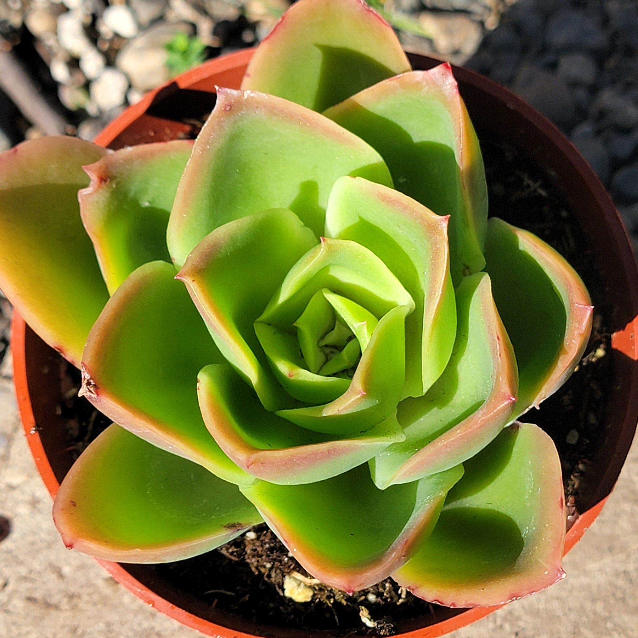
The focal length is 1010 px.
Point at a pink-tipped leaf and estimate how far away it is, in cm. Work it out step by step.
Position in the image: (145, 503)
Edge pixels: (59, 491), (259, 520)
Apparent span = √((259 − 59)² + (520 − 491)²) = 202 px
Real span ≈ 3.3 cm
Distance = focal length × real span ÷ apparent span = 1010 × 3.3 ÷ 202 = 16.5 cm
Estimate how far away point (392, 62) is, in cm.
18.1
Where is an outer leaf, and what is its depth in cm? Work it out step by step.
Position in the image: (353, 523)
Edge pixels: (270, 527), (437, 517)
Apparent span = √((437 − 270)² + (527 − 517)²) = 167 px
Real span ≈ 2.6 cm
Distance = focal length × real span ÷ apparent span = 1010 × 2.6 ÷ 167 = 15.7 cm
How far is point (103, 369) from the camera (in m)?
0.15
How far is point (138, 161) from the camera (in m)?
0.17
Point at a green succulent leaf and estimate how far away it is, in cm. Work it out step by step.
Position in the image: (263, 167)
Edge pixels: (175, 200), (354, 136)
Apparent span = √((354 − 175)² + (200 − 136)²) = 190 px
Real span ≈ 3.1 cm
Distance = focal length × real span ÷ apparent span = 1010 × 3.1 ÷ 190 = 16.5 cm
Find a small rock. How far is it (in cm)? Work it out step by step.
Position in the image: (149, 55)
Edge pixels: (130, 83), (178, 22)
Apparent span = √((178 − 130)² + (83 − 22)²) = 78 px
Real span ≈ 2.2 cm
Distance = focal length × real span ÷ apparent span = 1010 × 2.2 ÷ 78 = 28.5 cm
